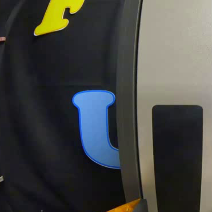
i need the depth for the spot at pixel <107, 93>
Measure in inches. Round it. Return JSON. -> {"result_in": 23}
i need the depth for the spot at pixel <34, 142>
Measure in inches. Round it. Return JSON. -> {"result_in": 26}
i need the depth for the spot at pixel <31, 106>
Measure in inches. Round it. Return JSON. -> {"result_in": 27}
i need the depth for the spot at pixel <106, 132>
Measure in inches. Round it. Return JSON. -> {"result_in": 23}
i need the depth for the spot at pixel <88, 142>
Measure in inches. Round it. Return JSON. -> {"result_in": 24}
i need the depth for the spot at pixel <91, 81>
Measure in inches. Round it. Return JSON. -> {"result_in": 24}
